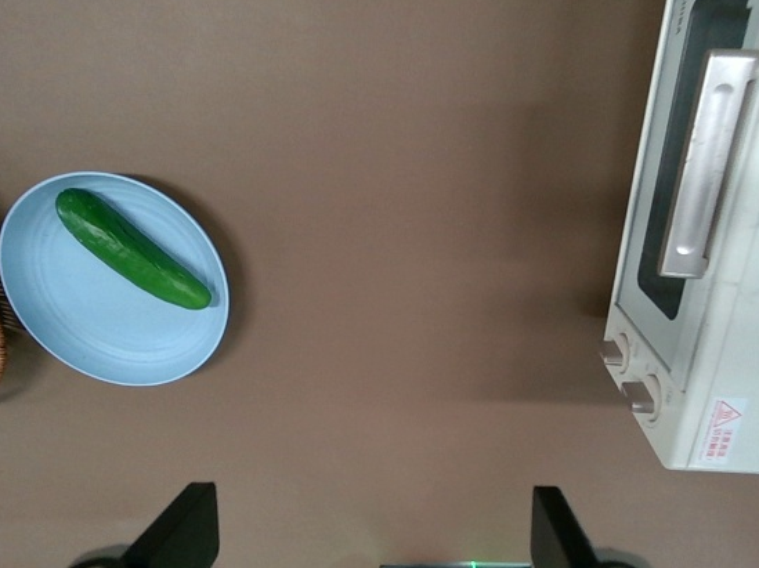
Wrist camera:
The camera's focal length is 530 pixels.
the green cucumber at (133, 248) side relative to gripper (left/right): left
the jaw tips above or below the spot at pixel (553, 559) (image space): above
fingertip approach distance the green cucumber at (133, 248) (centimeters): 34.9
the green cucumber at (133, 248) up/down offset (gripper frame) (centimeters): up 6.1
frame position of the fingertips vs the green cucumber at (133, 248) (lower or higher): lower
